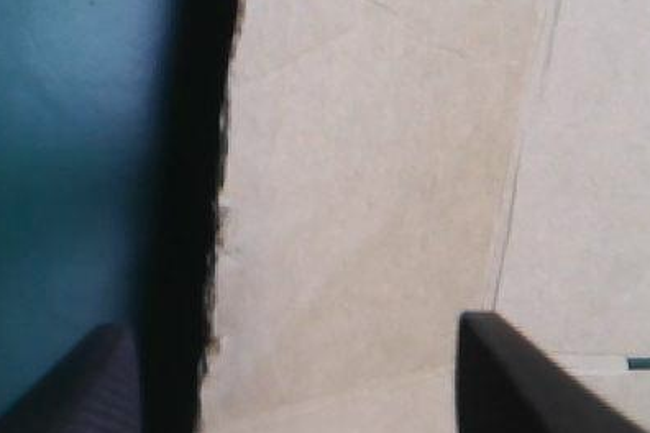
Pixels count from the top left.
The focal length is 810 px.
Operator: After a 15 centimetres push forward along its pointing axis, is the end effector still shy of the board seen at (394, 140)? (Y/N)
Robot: N
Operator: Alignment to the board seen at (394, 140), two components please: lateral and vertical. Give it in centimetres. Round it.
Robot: Slide 3 centimetres right and 0 centimetres up.
